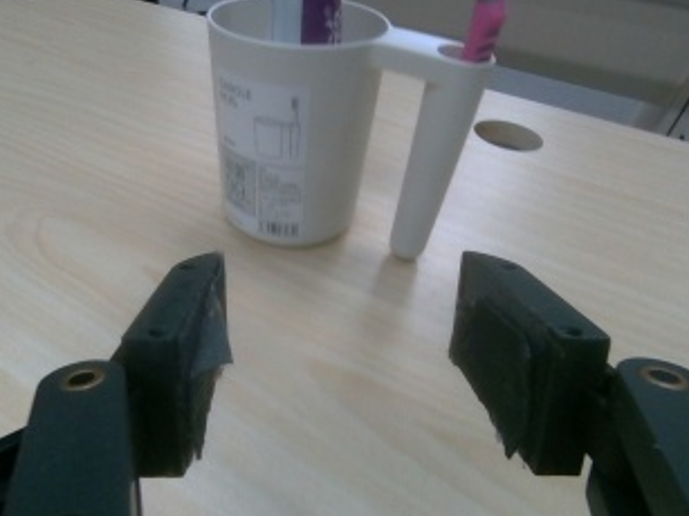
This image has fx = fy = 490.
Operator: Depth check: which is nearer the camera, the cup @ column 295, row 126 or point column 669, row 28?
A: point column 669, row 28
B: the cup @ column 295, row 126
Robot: B
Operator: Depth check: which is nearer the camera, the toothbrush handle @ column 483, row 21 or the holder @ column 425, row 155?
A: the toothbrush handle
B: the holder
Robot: A
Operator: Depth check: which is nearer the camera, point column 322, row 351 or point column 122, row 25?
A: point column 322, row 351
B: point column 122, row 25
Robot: A
